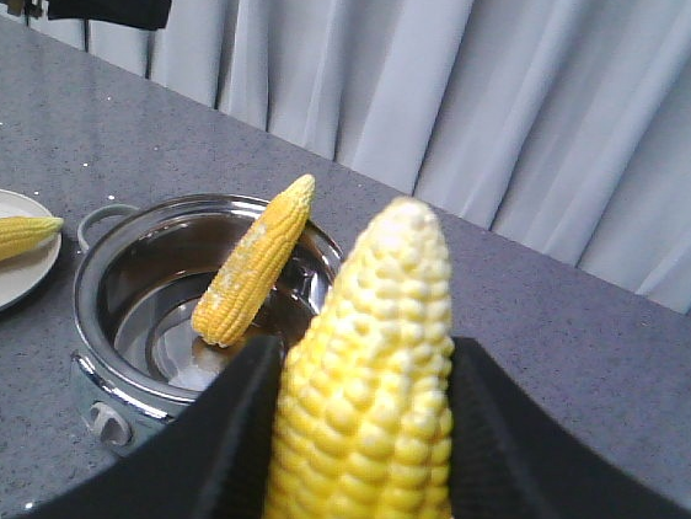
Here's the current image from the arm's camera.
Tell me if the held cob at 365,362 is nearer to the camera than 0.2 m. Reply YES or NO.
YES.

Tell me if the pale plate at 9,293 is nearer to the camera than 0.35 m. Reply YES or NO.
NO.

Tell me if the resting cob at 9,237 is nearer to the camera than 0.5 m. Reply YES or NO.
NO.

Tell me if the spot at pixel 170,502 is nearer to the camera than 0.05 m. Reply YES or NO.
NO.

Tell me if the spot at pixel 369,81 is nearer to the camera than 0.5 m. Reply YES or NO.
NO.

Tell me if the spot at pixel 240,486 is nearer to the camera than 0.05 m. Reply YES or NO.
NO.

